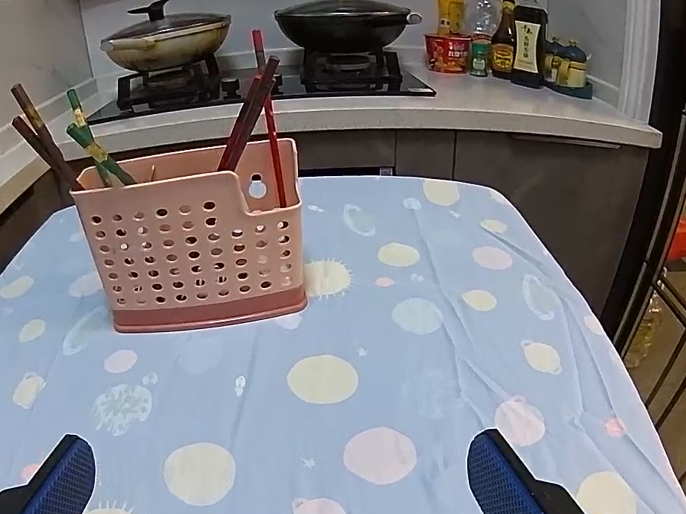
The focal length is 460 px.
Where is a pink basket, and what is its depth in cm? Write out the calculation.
Position in the image: (186, 251)
Edge pixels: (92, 254), (301, 223)
Apparent span = √((301 − 92)² + (254 − 223)²) = 211 px
True span ≈ 17.8 cm
Distance = focal length × true span / apparent span = 460 × 17.8 / 211 = 38.8 cm
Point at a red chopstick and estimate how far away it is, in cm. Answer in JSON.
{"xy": [278, 171], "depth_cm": 38.7}
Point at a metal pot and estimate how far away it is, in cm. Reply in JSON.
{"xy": [161, 42], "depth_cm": 85.5}
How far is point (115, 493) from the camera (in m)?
0.28
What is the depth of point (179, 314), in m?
0.41
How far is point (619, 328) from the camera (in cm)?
105.2
